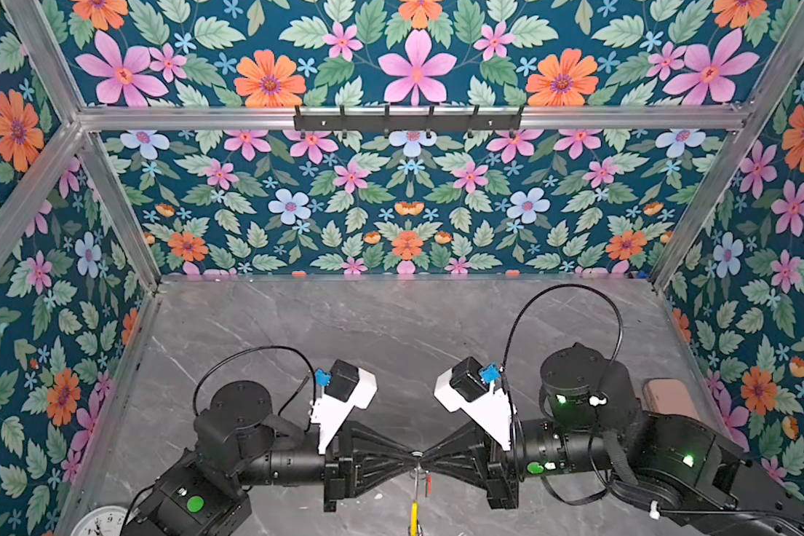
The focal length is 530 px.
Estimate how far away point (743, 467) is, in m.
0.446
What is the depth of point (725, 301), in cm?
105.2
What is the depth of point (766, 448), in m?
0.950
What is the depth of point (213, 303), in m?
1.192
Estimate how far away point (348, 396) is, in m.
0.539
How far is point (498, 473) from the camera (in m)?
0.505
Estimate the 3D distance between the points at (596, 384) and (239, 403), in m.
0.322
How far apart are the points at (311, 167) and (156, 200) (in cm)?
33.5
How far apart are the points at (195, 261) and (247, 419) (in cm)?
83.6
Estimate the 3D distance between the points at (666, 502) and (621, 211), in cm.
85.3
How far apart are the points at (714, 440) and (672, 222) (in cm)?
84.2
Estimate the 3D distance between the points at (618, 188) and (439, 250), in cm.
38.9
